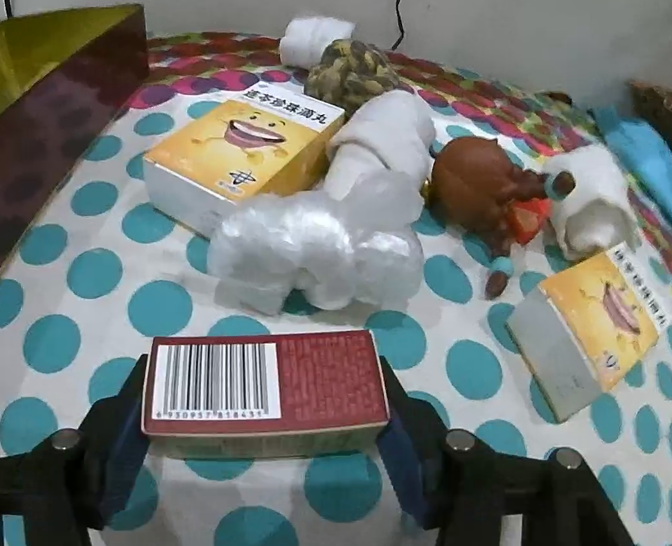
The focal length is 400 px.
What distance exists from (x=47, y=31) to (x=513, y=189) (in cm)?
33.1

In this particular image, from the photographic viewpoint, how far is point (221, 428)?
89mm

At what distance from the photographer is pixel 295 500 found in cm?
10.5

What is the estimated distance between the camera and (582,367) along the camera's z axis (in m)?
0.12

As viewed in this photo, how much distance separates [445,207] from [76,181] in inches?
7.20

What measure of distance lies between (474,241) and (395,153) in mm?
63

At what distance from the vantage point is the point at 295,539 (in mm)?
98

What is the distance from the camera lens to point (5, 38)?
7.52 inches

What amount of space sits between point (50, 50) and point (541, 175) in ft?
1.12

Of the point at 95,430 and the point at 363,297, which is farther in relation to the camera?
the point at 363,297

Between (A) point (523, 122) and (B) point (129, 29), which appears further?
(A) point (523, 122)

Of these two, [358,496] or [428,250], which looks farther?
[428,250]

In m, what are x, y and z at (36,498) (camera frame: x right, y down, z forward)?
(-0.052, 0.043, 0.048)

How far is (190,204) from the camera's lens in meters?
0.14

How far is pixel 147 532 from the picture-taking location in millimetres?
88

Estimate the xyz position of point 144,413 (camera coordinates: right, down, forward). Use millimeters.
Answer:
(-47, 37, 87)

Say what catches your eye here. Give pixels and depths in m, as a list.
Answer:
- dark red box (263, 390): 0.096 m
- brown toy (475, 191): 0.166 m
- dotted tablecloth (166, 300): 0.137 m

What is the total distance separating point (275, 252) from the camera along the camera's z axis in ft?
0.39
